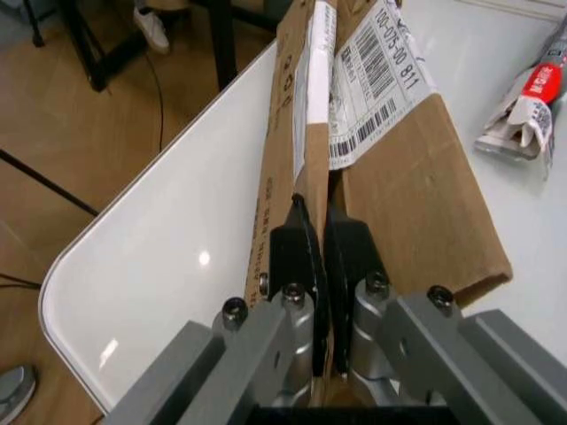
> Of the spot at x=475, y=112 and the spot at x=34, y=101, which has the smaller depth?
The spot at x=475, y=112
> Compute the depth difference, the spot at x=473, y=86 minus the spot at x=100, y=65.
Approx. -123.6 cm
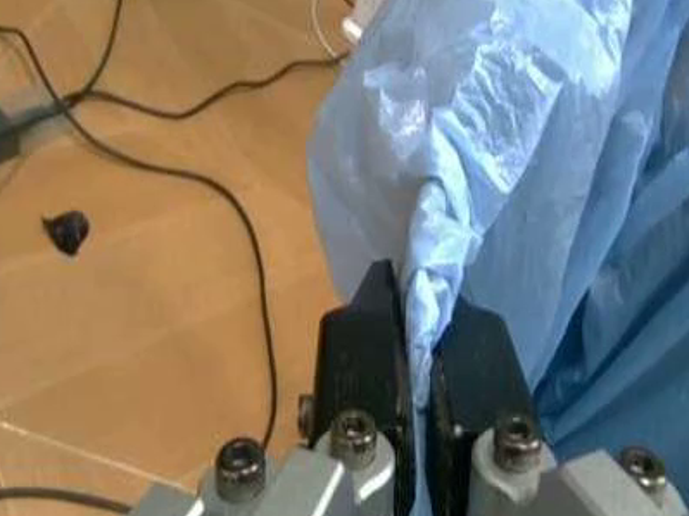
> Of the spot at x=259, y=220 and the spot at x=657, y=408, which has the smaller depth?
The spot at x=657, y=408
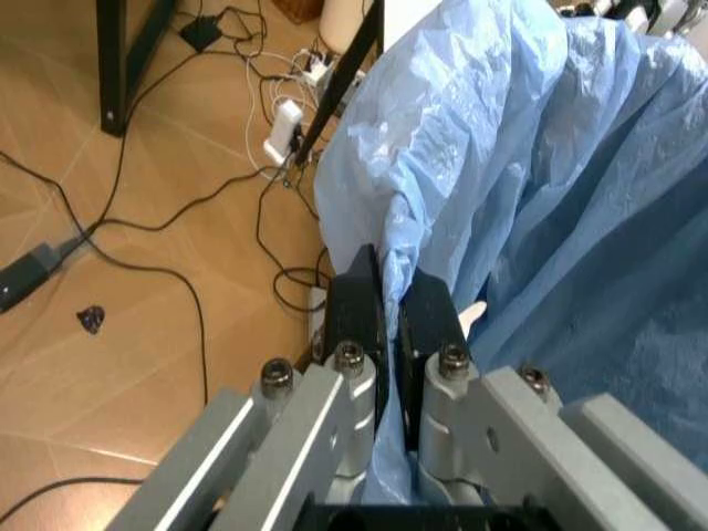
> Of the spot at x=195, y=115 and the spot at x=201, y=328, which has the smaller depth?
The spot at x=201, y=328
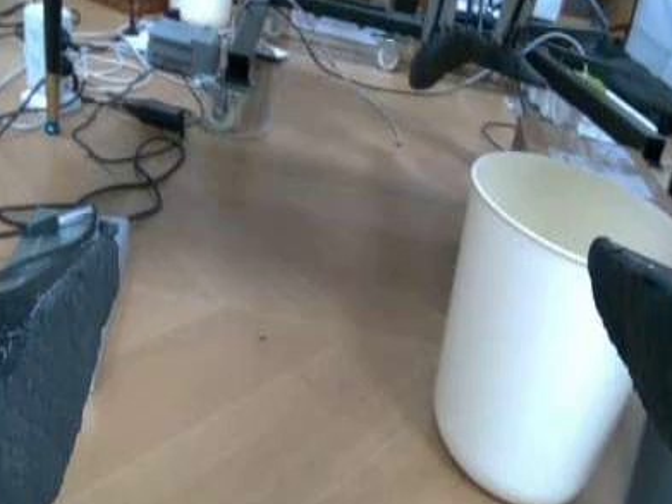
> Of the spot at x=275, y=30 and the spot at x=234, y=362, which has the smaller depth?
The spot at x=234, y=362
